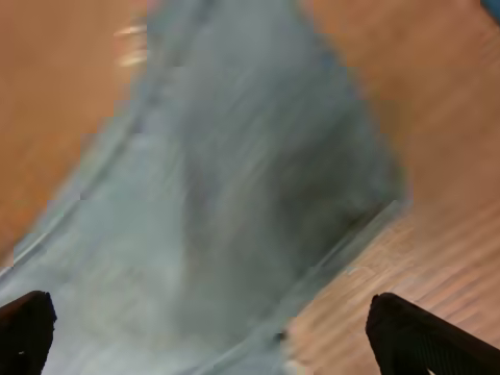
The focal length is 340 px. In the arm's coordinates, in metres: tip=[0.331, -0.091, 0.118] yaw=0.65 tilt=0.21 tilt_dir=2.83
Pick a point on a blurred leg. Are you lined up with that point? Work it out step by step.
Blurred leg: at (224, 208)
Spot straight below the gripper: (235, 190)
Error right in the image ≈ -0.007 m
Error up in the image ≈ -0.013 m
Image right, in the arm's axes = (cos(yaw), sin(yaw)) = (cos(0.65), sin(0.65)) = (0.796, 0.605)
Image up, in the arm's axes = (-sin(yaw), cos(yaw)) = (-0.605, 0.796)
Move = error right × image right + error up × image up = -0.007 × (0.796, 0.605) + (-0.013) × (-0.605, 0.796) = (0.002, -0.015) m
Target = tip + move = (0.331, -0.091) + (0.002, -0.015) = (0.333, -0.106) m
Distance to move = √(0.002² + (-0.015)²) = 0.015 m
Lined up (within 0.02 m)? 0.015 < 0.02, so yes
